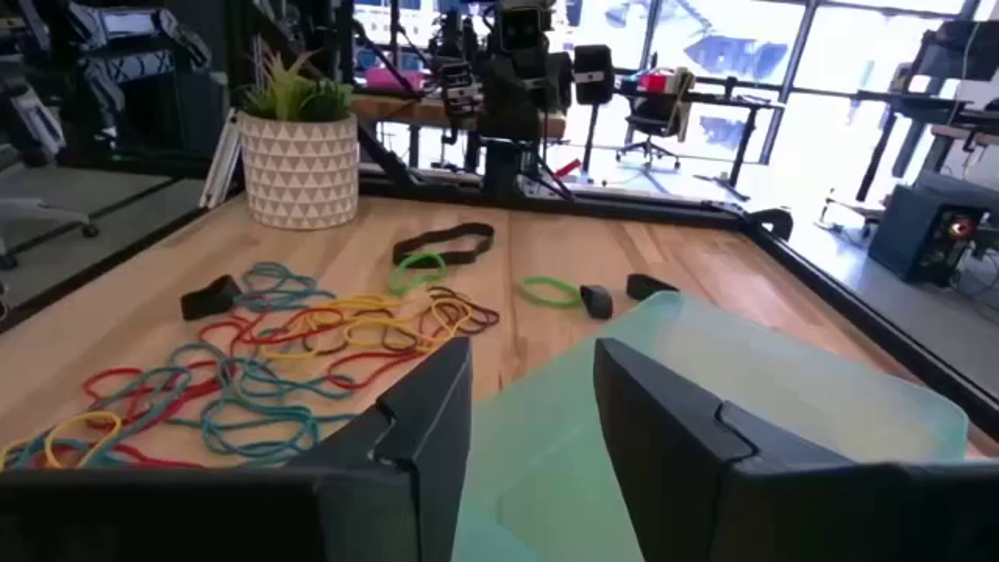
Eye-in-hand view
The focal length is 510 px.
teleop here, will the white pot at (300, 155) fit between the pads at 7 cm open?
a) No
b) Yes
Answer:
a)
